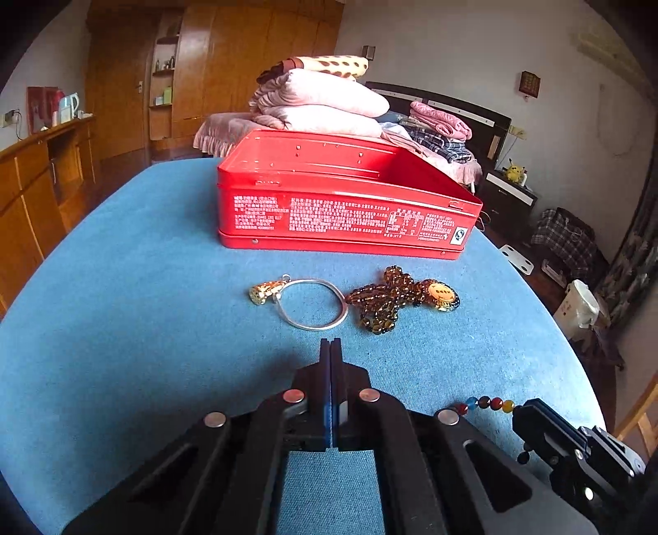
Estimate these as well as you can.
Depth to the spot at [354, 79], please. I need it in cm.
Somewhere near 105.0cm.
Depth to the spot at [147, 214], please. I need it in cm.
Somewhere near 22.9cm.
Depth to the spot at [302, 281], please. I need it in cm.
Somewhere near 18.3cm.
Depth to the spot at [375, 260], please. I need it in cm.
Somewhere near 22.1cm.
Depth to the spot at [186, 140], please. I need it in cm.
Somewhere near 246.6cm.
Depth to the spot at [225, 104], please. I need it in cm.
Somewhere near 248.6cm.
